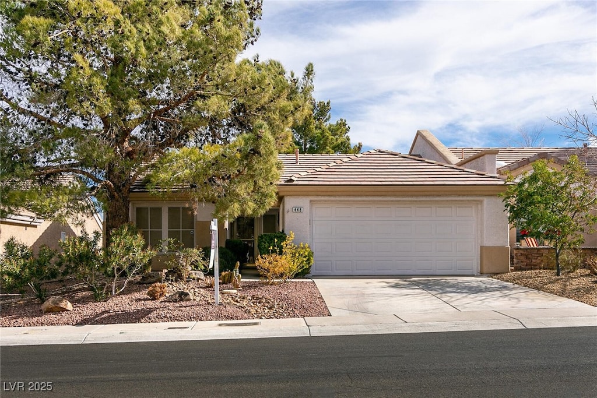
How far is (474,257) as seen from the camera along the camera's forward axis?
52.1ft

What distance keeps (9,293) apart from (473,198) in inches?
512

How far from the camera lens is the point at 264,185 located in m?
12.9

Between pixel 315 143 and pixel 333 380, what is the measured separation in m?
28.7

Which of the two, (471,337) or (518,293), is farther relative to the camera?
(518,293)

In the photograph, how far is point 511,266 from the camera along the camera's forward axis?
16297 millimetres

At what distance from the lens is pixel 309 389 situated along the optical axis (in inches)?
234

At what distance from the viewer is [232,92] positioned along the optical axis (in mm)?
12789

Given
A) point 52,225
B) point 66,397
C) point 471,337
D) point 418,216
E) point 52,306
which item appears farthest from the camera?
point 52,225

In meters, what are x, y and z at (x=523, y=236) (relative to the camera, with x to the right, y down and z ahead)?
(7.94, 1.34, 18.58)

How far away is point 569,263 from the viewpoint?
576 inches

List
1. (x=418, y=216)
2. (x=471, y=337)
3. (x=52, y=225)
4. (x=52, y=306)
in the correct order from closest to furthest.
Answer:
(x=471, y=337)
(x=52, y=306)
(x=418, y=216)
(x=52, y=225)

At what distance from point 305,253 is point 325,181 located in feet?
7.89

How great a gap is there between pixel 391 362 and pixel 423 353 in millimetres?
697

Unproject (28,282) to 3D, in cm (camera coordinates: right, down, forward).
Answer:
(-596, 184, 1161)

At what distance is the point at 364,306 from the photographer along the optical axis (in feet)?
36.9

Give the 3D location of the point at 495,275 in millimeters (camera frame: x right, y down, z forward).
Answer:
(5790, 2247, 15477)

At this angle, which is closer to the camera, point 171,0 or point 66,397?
point 66,397

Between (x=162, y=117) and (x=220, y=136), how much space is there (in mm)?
1557

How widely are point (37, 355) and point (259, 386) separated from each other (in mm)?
3900

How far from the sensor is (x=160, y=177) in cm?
1123

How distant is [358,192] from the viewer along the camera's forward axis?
15.7 metres

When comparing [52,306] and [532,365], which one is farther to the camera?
[52,306]
